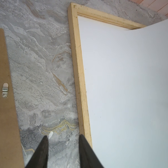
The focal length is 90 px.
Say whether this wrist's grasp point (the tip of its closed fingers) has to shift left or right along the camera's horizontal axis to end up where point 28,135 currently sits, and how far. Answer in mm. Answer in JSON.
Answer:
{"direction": "left", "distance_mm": 74}

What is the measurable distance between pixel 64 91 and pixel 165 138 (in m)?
0.371

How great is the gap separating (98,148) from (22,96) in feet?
0.643

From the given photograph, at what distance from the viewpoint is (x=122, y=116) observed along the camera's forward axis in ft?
0.905

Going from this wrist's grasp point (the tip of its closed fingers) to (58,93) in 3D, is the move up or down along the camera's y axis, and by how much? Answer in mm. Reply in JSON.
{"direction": "up", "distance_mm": 35}

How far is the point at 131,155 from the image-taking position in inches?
10.74

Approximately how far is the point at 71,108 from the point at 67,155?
3.35 inches

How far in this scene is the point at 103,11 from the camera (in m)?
0.306

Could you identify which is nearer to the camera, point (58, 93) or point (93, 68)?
point (58, 93)

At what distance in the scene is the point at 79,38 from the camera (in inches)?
8.48

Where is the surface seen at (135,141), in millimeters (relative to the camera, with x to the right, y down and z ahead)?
(135, 146, 289)

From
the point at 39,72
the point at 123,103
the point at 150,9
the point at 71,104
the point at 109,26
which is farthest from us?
the point at 150,9

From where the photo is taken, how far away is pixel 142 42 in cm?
38.6

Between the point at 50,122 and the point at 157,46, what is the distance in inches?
18.72

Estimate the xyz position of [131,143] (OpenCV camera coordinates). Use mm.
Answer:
(120, 148, 278)

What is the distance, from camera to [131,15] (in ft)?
1.242

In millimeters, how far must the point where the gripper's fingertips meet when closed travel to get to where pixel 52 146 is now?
101

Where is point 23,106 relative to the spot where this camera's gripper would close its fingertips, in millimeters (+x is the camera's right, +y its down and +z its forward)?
(-86, -16, 57)

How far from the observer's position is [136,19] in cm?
39.0

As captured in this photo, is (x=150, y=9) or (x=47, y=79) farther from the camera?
(x=150, y=9)

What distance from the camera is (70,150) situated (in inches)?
7.26

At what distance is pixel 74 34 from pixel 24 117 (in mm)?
188

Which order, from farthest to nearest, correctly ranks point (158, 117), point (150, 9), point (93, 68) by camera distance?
point (150, 9)
point (158, 117)
point (93, 68)

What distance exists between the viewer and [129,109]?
296mm

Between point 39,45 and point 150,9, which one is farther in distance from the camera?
point 150,9

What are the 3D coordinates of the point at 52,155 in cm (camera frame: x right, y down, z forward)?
(-5.8, 12.4, 16.4)

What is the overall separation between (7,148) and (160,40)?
593 mm
